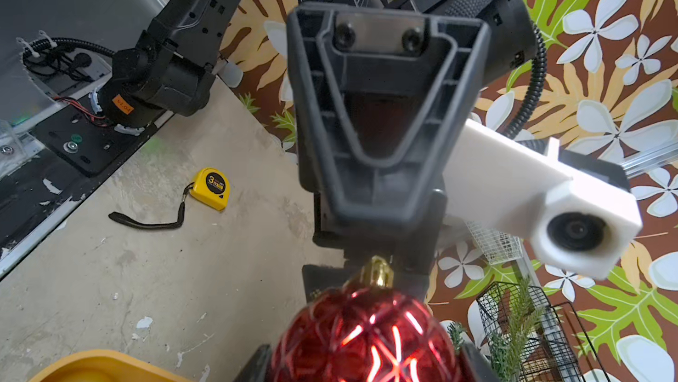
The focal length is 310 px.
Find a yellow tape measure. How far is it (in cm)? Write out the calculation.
Location: (209, 190)
Edges: (204, 203), (220, 172)
Span in the image = sqrt((220 - 204)^2 + (203 - 172)^2) = 35 px
Physical span: about 5.4 cm
Depth = focal length * physical span / span in the image = 310 * 5.4 / 35 = 47.8 cm
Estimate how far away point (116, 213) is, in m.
0.37
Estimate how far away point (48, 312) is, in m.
0.30
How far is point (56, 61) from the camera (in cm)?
38.0
